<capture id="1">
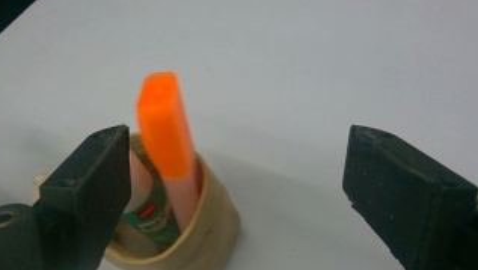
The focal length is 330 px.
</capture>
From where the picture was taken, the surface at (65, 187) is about 6.3 cm away.
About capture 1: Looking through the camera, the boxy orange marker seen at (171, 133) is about 12.4 cm away.
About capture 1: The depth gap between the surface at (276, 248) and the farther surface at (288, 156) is 3.2 cm.
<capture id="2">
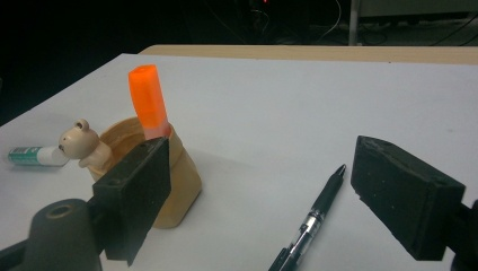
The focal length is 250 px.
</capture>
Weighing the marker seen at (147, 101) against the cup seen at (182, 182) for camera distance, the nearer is the marker.
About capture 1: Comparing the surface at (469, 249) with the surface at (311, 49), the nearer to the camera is the surface at (469, 249).
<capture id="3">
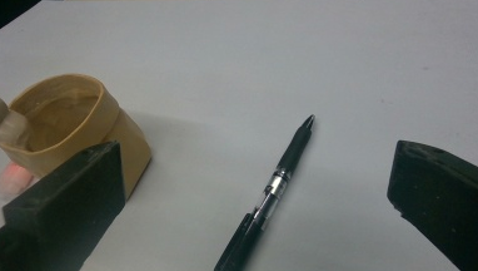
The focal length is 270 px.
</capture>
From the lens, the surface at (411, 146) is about 8.0 cm away.
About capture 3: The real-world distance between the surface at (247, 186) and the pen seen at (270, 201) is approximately 2.4 cm.
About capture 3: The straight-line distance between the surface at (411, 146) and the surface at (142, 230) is 17.0 cm.
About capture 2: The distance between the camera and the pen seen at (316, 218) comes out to 18.2 cm.
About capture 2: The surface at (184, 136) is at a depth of 31.0 cm.
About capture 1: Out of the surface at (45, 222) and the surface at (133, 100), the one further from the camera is the surface at (133, 100).
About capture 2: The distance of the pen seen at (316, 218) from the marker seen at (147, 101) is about 14.8 cm.
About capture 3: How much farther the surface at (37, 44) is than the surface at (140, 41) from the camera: 6.1 cm.
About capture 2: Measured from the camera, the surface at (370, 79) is 30.5 cm away.
